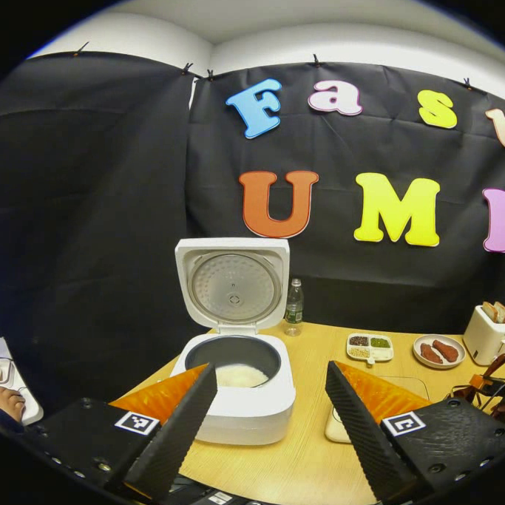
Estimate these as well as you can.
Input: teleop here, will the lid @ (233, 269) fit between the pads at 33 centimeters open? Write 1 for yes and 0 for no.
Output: 1
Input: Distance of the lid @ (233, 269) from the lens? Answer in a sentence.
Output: From where the picture was taken, the lid @ (233, 269) is about 446 millimeters away.
